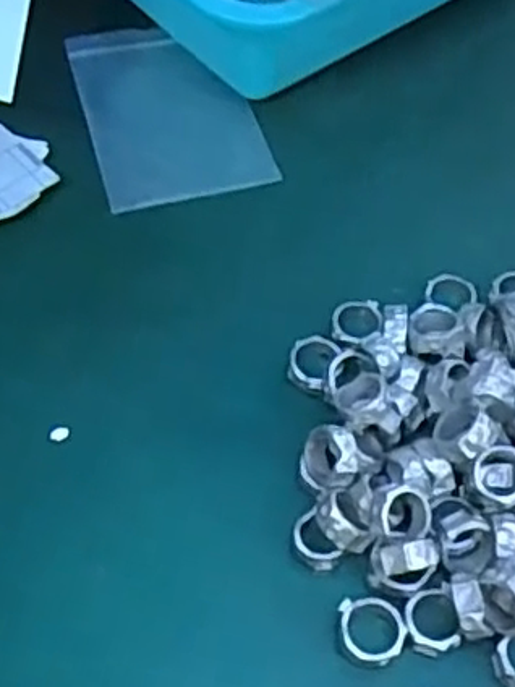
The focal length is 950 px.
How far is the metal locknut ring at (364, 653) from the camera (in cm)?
31.8
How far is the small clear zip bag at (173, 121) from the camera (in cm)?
46.8
